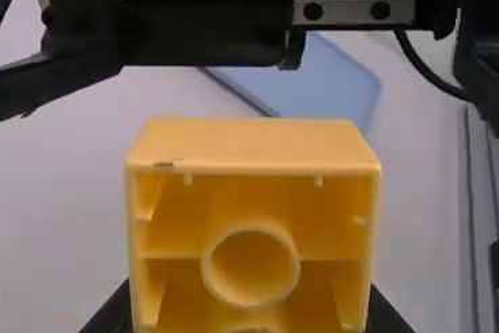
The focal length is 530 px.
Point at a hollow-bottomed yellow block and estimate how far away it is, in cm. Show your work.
Position in the image: (252, 215)
Edge pixels: (131, 274), (371, 274)
Size in pixels = 371 − 131 = 240 px
Actual size ≈ 3.3 cm
Depth = focal length × actual size / size in pixels = 530 × 3.3 / 240 = 7.3 cm
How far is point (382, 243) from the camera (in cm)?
52.8
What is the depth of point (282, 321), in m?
0.077
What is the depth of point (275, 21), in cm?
15.3
